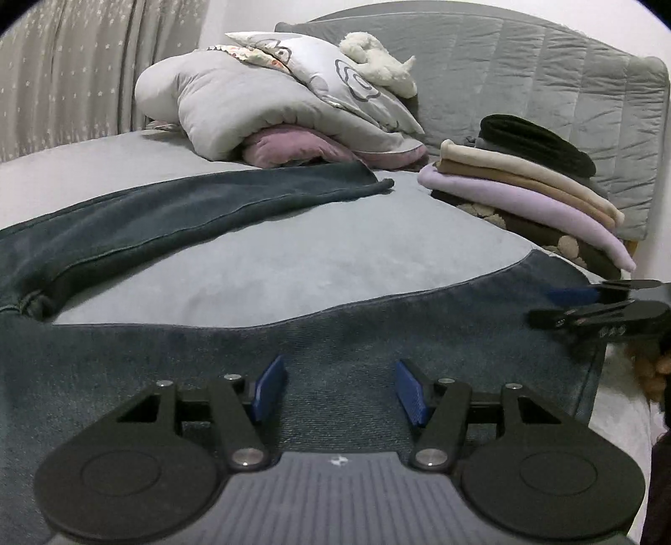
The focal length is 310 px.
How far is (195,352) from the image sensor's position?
145mm

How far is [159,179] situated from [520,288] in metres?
0.530

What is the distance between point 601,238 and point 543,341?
0.380 meters

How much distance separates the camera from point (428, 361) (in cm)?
17.4

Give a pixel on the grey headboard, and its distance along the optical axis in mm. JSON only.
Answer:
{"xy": [545, 71], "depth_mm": 567}

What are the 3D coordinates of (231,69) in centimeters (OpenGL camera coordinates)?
(-24.7, 51.2, -56.0)

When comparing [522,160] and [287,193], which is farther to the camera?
[522,160]

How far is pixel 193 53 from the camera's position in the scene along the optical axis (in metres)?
0.666

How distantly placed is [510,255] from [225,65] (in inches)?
28.50

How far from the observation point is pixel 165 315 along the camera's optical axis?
0.177 metres

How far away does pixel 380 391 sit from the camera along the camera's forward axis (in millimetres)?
150

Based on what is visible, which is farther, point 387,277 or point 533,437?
point 387,277

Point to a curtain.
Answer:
(63,71)

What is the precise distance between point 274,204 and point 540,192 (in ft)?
1.496

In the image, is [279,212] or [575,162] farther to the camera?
[575,162]

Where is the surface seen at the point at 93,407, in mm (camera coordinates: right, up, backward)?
(-110, -52, -102)

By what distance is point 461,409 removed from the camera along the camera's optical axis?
3.19 inches

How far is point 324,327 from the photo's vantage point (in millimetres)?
177

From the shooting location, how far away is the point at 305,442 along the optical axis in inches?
4.72
